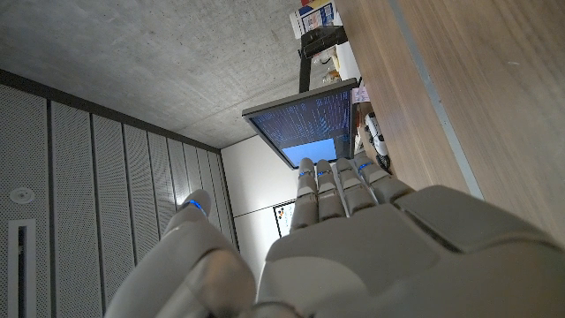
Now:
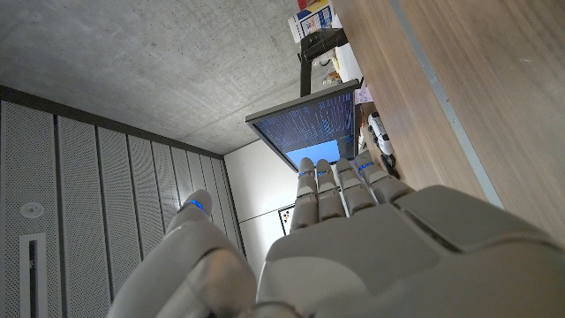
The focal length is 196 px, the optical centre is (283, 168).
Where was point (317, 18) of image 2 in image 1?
[319, 15]
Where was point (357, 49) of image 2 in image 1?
[357, 49]
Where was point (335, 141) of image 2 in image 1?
[331, 140]
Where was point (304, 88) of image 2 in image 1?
[302, 85]
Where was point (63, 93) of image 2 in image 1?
[57, 77]
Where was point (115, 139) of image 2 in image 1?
[110, 127]
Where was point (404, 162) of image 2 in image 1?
[398, 162]
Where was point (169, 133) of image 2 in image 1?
[166, 124]
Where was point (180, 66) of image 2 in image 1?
[179, 56]
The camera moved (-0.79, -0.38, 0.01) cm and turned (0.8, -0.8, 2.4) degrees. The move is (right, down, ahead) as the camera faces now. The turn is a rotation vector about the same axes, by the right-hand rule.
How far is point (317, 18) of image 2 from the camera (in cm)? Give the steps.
Same point in image 1: (319, 15)
Lens distortion: small, but non-square pixels can throw off triangulation
Estimated depth ≈ 90.8 cm
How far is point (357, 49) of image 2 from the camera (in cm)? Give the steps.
Same point in image 1: (357, 49)
Lens distortion: small, but non-square pixels can throw off triangulation
Estimated depth ≈ 50.2 cm
